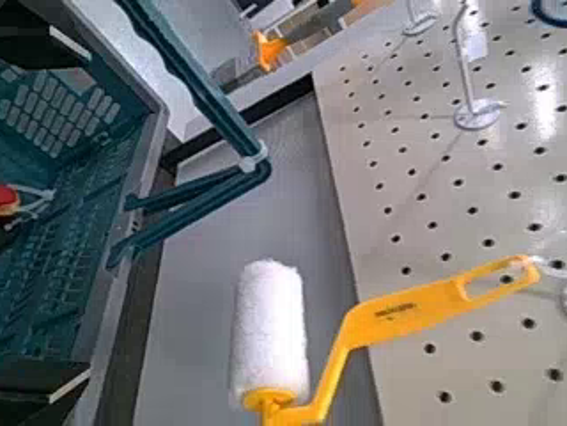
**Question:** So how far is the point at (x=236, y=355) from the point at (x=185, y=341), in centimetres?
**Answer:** 21.7

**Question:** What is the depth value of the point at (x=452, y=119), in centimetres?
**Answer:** 33.4

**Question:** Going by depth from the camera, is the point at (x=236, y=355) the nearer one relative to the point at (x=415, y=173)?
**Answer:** yes

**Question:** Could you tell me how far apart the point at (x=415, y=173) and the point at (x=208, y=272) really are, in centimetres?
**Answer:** 24.7

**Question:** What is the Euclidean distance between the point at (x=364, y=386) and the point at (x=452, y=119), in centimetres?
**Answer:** 23.2

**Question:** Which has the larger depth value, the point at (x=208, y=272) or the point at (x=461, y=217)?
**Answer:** point at (x=208, y=272)

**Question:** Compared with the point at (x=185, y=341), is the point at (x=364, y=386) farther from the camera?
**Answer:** no

